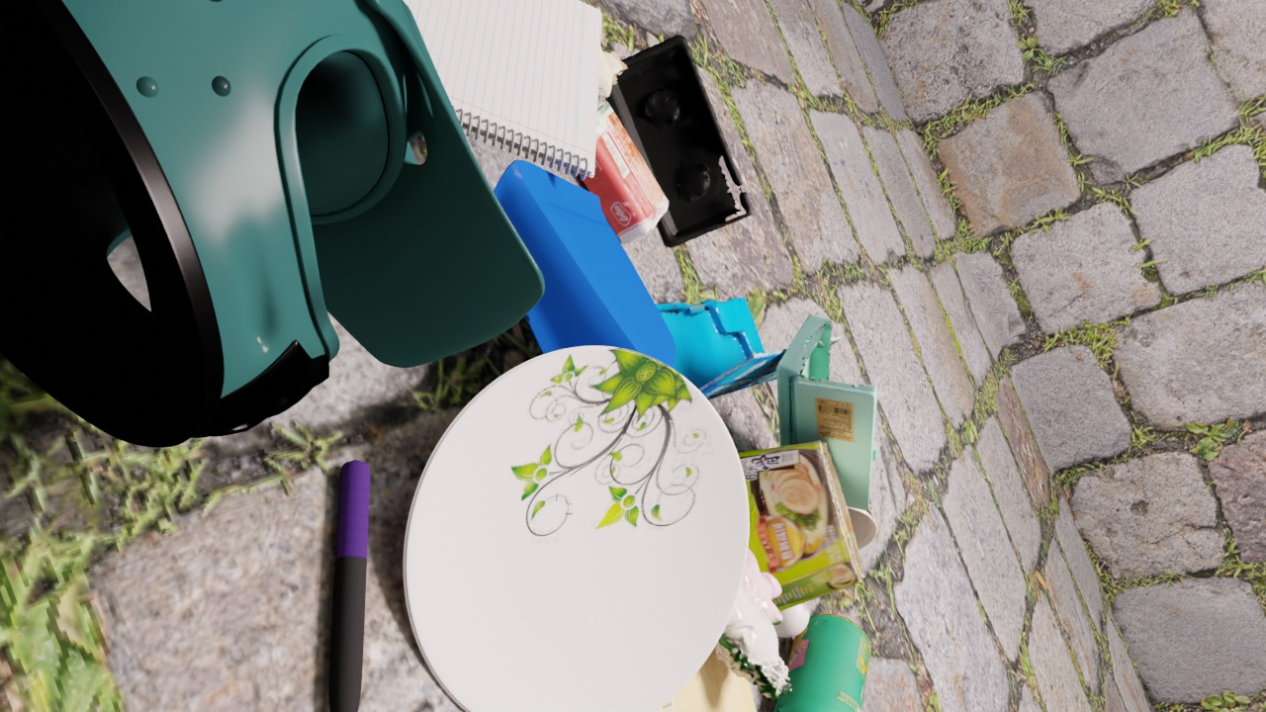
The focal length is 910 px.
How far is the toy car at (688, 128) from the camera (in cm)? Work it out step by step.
Endpoints: (639, 51), (712, 231)
Physical size ≈ 19.6 cm
Size in the image = sqrt((712 - 639)^2 + (231 - 51)^2) = 194 px
Depth = focal length * physical size / size in the image = 910 * 19.6 / 194 = 91.9 cm
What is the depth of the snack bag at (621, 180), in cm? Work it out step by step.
Endpoints: (598, 110), (663, 216)
Physical size ≈ 11.2 cm
Size in the image = sqrt((663 - 598)^2 + (216 - 110)^2) = 124 px
Depth = focal length * physical size / size in the image = 910 * 11.2 / 124 = 82.2 cm
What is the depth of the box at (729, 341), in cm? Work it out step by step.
Endpoints: (657, 306), (776, 379)
Physical size ≈ 12.5 cm
Size in the image = sqrt((776 - 657)^2 + (379 - 306)^2) = 140 px
Depth = focal length * physical size / size in the image = 910 * 12.5 / 140 = 81.2 cm
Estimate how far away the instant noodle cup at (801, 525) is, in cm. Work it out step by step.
Endpoints: (771, 448), (818, 598)
Physical size ≈ 12.9 cm
Size in the image = sqrt((818 - 771)^2 + (598 - 448)^2) = 157 px
Depth = focal length * physical size / size in the image = 910 * 12.9 / 157 = 74.8 cm
